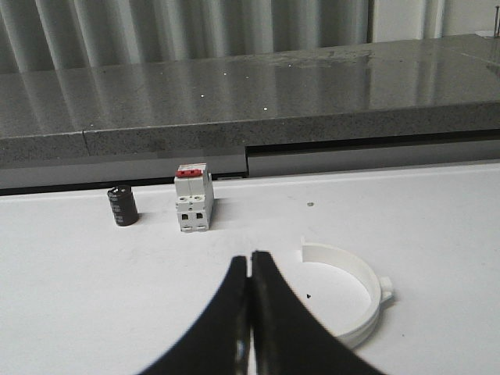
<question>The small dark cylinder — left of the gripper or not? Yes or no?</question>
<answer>yes</answer>
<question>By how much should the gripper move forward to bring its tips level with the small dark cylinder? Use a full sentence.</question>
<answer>Moving straight along its axis, the tool tip reaches the level of the small dark cylinder after 13.5 in.</answer>
